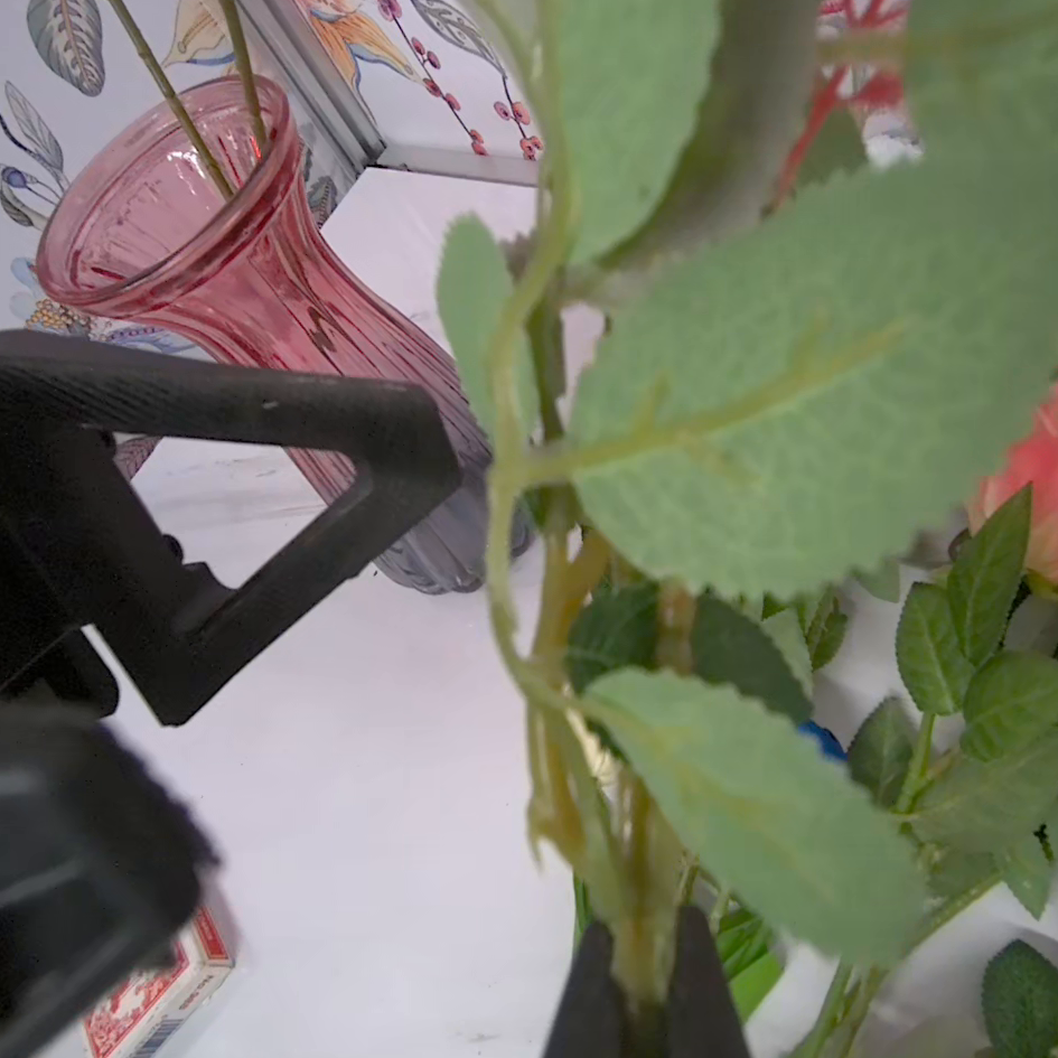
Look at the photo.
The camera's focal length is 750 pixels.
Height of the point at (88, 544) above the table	24.6 cm
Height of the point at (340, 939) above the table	0.0 cm
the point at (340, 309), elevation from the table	15.8 cm
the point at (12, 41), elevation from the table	19.6 cm
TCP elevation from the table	21.3 cm
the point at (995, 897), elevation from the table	0.0 cm
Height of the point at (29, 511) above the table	25.2 cm
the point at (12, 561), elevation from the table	24.7 cm
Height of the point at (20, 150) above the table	15.7 cm
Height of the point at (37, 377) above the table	26.6 cm
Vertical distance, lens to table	31.5 cm
